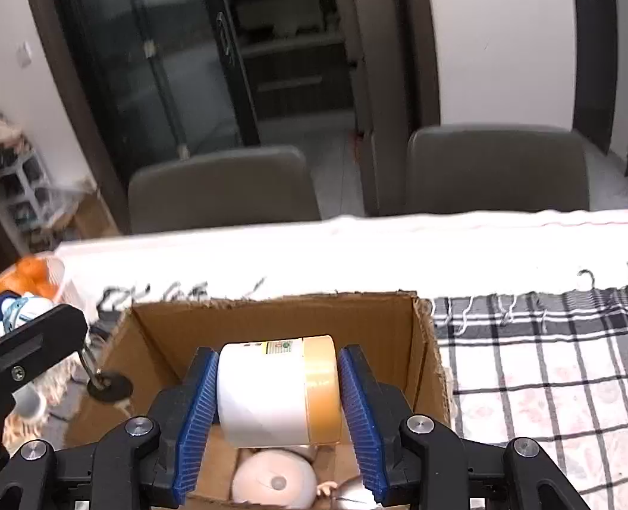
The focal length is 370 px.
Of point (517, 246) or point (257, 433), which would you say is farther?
point (517, 246)

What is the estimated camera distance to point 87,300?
524 millimetres

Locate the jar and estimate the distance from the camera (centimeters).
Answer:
(266,394), 10.0 centimeters

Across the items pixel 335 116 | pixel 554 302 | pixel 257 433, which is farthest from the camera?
pixel 335 116

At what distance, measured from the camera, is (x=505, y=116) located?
1.19 meters

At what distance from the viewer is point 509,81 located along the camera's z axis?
110.1 centimetres

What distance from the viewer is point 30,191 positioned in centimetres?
136.5

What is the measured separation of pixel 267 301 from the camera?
0.26 meters

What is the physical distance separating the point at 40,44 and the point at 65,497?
1813mm

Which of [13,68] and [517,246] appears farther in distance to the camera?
[13,68]

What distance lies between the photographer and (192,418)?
0.08 m

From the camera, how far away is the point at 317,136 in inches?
111.88

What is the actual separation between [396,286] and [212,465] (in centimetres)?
30.2

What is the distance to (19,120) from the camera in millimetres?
1309

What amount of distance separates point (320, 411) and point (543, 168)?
2.116 feet

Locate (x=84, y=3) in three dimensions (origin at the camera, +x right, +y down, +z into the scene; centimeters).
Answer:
(-94.6, -110.2, 106.3)

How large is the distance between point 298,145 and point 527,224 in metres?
2.42

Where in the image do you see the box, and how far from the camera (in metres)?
(427, 346), 0.225 metres

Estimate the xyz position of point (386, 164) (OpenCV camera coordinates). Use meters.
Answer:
(0.337, -0.413, 1.635)
